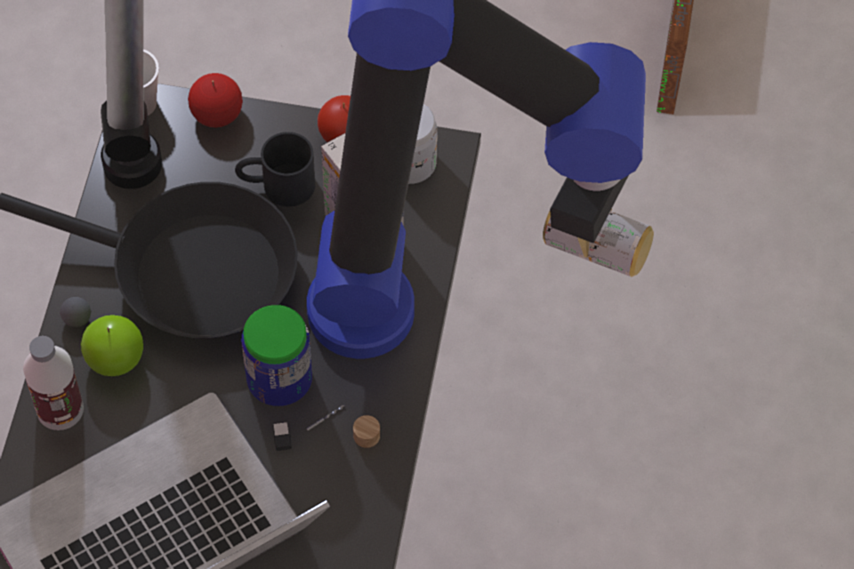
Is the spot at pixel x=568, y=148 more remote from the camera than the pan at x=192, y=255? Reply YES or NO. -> NO
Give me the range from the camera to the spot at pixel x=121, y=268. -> The spot at pixel x=121, y=268 is at a depth of 2.82 meters.
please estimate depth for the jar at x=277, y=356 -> Relative to the camera, the jar at x=277, y=356 sits at a depth of 2.66 meters.
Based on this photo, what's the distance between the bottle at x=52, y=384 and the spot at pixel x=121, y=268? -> The straight-line distance between the bottle at x=52, y=384 and the spot at pixel x=121, y=268 is 0.24 meters.
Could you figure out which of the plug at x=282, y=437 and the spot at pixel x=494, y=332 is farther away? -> In terms of distance to the camera, between the plug at x=282, y=437 and the spot at pixel x=494, y=332 the larger belongs to the spot at pixel x=494, y=332.
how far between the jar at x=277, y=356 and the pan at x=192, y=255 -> The estimated distance from the pan at x=192, y=255 to the jar at x=277, y=356 is 0.28 meters.
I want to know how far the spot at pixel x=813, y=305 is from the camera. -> The camera sees the spot at pixel x=813, y=305 at a depth of 3.89 meters.
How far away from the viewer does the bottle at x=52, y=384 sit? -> The camera sees the bottle at x=52, y=384 at a depth of 2.64 meters.
